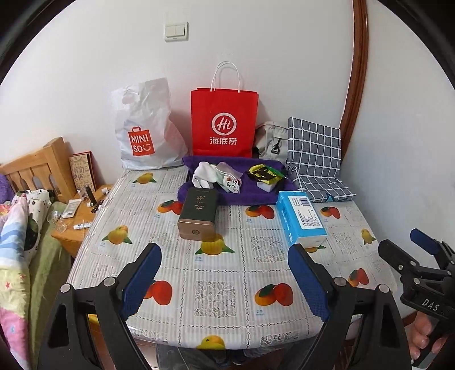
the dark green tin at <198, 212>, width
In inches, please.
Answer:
It measures about 3.0in.
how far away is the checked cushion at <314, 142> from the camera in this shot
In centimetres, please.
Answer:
It's 57.4cm away.
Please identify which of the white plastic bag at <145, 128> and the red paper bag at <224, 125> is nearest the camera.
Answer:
Looks like the white plastic bag.
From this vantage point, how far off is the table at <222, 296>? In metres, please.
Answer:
About 0.300m.
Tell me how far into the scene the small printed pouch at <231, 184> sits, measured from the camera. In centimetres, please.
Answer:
The small printed pouch at <231, 184> sits about 52.0cm away.
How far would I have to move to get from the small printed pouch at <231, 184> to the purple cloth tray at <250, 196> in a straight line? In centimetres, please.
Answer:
Roughly 7.6cm in a straight line.
